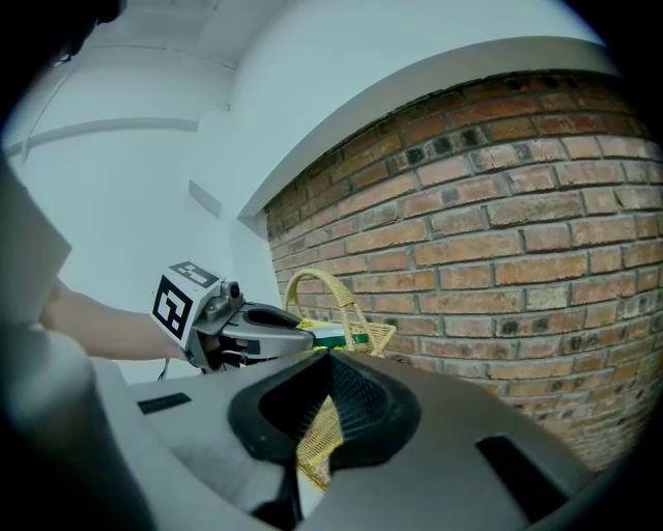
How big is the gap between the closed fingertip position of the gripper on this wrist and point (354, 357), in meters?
0.024

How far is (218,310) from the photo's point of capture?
15.1 cm

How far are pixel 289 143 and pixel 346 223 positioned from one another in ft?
0.916

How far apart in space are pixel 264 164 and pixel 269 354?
1.785ft

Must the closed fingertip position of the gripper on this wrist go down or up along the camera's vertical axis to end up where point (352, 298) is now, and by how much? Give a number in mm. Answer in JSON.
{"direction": "up", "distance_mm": 22}

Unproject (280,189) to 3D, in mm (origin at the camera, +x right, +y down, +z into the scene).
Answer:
(-203, -325, 552)

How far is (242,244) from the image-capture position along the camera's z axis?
0.705 meters

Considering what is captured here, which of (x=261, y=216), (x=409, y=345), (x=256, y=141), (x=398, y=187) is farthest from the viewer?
(x=261, y=216)

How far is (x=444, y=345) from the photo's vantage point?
319 millimetres

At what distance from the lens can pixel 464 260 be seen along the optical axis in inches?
10.79

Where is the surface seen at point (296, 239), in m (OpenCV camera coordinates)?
(-0.146, -0.137, 0.625)

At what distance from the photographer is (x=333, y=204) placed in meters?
0.478

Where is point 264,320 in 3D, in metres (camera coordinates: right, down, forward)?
(-0.097, 0.069, 0.210)

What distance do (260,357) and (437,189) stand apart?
437 millimetres

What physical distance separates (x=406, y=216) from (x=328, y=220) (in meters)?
0.249

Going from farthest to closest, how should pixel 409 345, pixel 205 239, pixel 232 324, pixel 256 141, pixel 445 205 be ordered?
pixel 205 239 → pixel 256 141 → pixel 409 345 → pixel 445 205 → pixel 232 324

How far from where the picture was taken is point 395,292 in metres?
0.394

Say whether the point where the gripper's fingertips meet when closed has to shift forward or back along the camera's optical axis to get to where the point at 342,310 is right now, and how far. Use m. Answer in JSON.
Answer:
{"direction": "forward", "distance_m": 0.066}

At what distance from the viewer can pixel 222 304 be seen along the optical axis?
16.1 cm

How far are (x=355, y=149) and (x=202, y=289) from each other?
1.626 ft

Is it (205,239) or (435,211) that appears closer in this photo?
(435,211)

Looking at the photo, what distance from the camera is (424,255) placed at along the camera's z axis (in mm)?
331

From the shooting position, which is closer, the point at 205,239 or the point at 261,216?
the point at 205,239

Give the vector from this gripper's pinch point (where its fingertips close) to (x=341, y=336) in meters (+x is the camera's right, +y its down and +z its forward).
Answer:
(0.017, 0.022, 0.069)

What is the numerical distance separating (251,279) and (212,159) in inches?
25.15

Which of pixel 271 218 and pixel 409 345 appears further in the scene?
pixel 271 218

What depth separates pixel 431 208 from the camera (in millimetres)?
302
